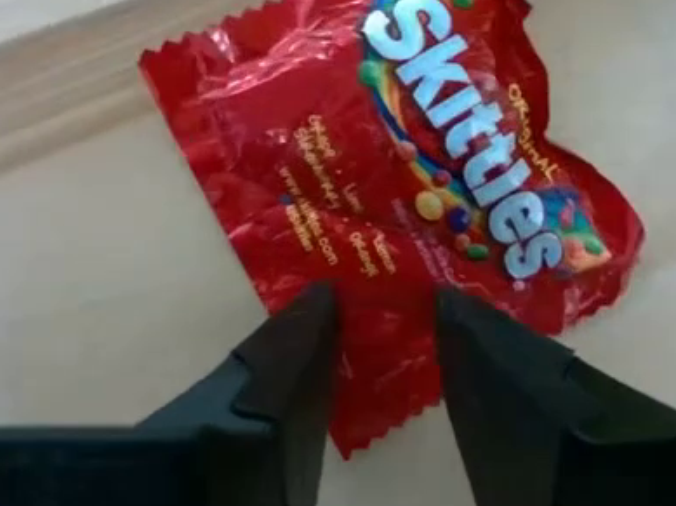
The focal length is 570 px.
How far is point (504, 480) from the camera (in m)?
0.073
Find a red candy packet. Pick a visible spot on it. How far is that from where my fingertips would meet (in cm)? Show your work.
Where the fingertips would meet: pixel (385, 309), depth ≈ 11.0 cm
Red candy packet: pixel (353, 101), depth ≈ 8.9 cm
Ahead = object depth - fingertip depth = 8.9 - 11.0 = -2.1 cm
Right of the fingertips ≈ -0.7 cm
Down from the fingertips ≈ -3.6 cm
Straight-line distance = sqrt(ahead^2 + right^2 + down^2) = sqrt((-2.1)^2 + (-0.7)^2 + (-3.6)^2) = 4.2 cm
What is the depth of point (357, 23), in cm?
9.0
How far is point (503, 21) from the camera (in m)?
0.092
